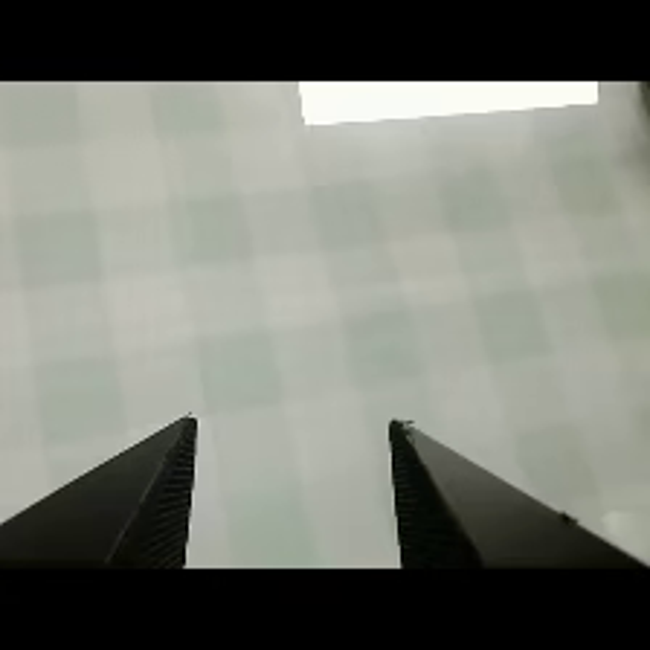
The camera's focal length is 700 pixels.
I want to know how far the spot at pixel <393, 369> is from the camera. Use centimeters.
37 centimeters, roughly.
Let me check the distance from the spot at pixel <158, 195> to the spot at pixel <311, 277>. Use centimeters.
About 9 centimeters.
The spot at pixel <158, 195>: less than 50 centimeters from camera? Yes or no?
yes
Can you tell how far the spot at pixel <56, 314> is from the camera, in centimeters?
Its depth is about 34 centimeters.
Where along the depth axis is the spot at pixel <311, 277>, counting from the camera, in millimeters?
Maybe 373 millimeters.
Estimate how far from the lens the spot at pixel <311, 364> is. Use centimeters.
Somewhere near 36 centimeters.
